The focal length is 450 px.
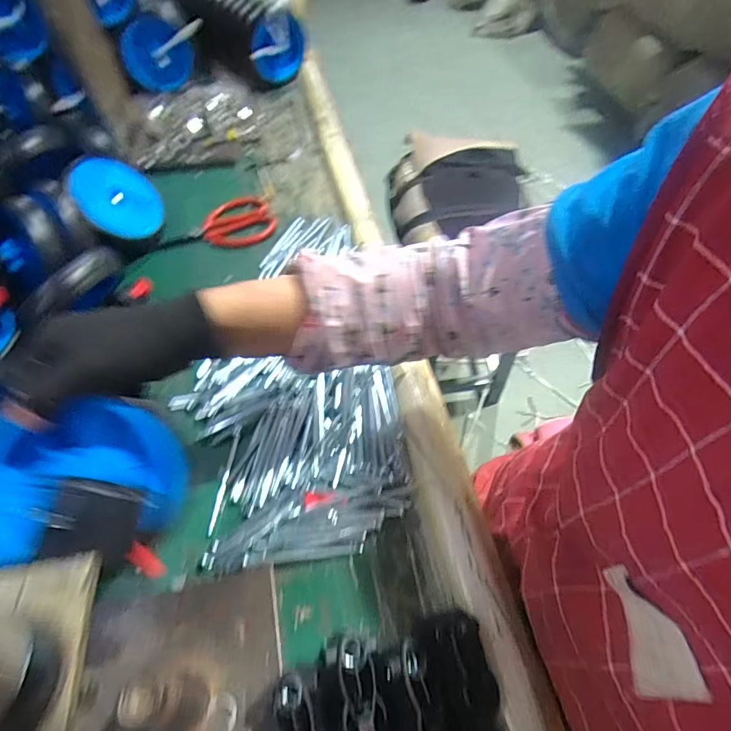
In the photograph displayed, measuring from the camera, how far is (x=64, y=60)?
78.9cm

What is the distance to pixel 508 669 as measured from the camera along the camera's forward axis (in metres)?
0.32

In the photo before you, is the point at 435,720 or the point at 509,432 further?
the point at 509,432

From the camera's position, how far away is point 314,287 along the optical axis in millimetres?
323

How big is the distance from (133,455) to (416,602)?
0.817 ft

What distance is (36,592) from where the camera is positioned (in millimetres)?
194

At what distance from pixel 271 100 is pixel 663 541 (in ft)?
3.27

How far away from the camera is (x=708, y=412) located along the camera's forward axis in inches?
7.67

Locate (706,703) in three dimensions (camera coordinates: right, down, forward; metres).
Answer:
(0.157, 0.155, 0.209)

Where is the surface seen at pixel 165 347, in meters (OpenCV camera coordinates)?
(-0.135, -0.012, 0.308)

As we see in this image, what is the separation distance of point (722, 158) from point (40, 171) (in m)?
0.71

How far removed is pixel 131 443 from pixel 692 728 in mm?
356

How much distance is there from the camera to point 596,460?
27.4 cm

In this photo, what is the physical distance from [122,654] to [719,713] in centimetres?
38.2

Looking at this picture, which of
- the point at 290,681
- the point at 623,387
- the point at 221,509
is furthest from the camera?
the point at 221,509

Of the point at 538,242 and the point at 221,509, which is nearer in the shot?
the point at 538,242

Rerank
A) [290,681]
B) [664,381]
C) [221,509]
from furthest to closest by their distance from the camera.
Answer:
[221,509], [290,681], [664,381]

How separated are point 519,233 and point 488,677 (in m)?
0.30

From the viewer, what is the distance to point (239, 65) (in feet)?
3.02

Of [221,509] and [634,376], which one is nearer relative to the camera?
[634,376]

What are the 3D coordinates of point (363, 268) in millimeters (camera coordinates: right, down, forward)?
(-2, -72, 339)

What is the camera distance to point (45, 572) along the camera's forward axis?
0.20 metres

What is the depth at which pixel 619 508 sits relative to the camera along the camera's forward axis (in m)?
0.25
